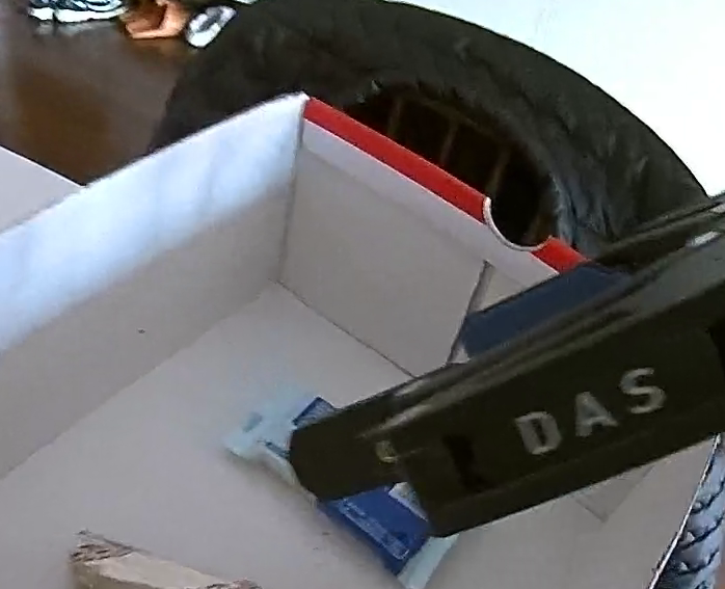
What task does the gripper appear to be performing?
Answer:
The gripper appears to be picking up or placing a blue and white packet in a box.
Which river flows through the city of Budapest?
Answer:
The Danube flows through the city of Budapest.
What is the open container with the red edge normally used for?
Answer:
Storing or carrying items
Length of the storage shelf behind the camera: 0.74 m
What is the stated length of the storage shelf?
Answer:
The stated length of the storage shelf is 0.74 m.
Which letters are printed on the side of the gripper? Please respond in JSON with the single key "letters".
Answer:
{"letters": "DAS"}
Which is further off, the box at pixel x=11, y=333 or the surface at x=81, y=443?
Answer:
the surface at x=81, y=443
